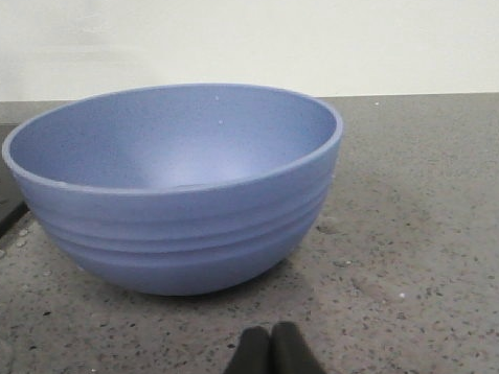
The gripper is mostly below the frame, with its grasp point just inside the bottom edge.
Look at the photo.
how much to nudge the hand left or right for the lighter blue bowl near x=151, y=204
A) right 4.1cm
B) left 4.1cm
B
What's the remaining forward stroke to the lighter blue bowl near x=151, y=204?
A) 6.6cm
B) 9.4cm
A
